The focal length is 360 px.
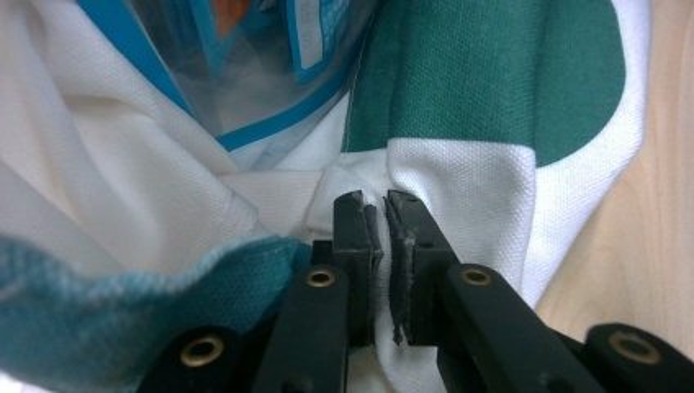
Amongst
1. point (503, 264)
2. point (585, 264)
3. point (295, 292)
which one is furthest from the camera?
point (585, 264)

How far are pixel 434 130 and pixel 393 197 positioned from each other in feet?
0.067

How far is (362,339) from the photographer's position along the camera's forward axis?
0.262 ft

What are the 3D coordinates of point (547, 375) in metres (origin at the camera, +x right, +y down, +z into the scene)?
(0.027, 0.024, 0.048)

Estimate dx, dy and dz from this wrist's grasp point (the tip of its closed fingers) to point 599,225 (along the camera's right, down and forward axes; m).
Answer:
(0.084, 0.003, 0.018)

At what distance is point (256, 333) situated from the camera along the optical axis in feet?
0.216

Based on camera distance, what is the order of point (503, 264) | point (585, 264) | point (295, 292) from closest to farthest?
1. point (295, 292)
2. point (503, 264)
3. point (585, 264)

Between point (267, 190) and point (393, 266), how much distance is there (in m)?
0.048

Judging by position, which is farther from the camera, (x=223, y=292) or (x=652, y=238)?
(x=652, y=238)

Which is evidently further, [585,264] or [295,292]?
[585,264]

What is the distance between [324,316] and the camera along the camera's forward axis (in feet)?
0.199

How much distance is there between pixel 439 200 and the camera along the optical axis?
0.095 m

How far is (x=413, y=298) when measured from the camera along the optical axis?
0.077m

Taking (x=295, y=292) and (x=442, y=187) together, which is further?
(x=442, y=187)

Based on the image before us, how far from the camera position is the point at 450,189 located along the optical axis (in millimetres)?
93

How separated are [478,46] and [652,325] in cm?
10.9

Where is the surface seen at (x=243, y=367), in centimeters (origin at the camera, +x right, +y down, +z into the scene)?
(-1.7, 2.7, 5.7)

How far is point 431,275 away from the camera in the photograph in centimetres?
7.6

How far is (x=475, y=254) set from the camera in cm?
9.3

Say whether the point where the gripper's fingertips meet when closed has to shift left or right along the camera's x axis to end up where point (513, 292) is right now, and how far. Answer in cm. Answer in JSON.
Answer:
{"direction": "right", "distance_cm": 2.1}

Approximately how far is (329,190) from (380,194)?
16 millimetres

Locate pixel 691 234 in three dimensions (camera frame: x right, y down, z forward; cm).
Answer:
(12.7, 1.4, 13.0)

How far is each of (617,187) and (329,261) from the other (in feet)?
0.407

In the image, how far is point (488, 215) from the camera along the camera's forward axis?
0.298 feet

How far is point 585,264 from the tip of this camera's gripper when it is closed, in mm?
77

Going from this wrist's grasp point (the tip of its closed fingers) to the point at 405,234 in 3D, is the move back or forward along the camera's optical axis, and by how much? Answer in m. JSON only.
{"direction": "back", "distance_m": 0.033}

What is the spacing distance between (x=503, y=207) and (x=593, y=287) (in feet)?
0.206
